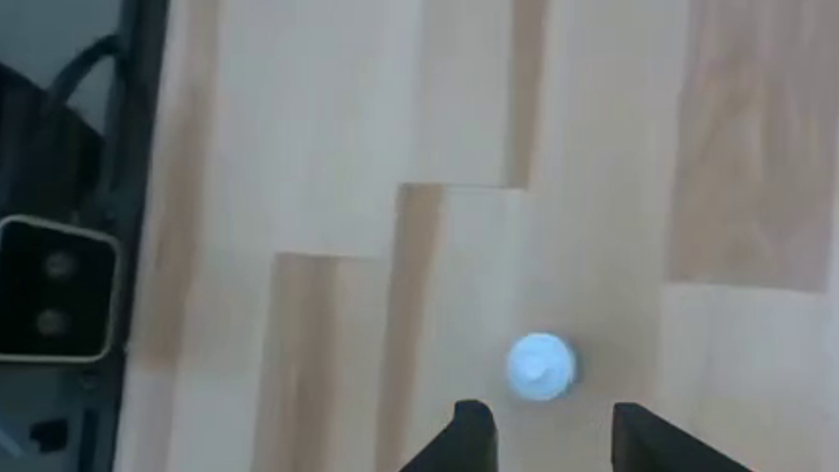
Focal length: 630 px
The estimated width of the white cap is 0.018 metres.
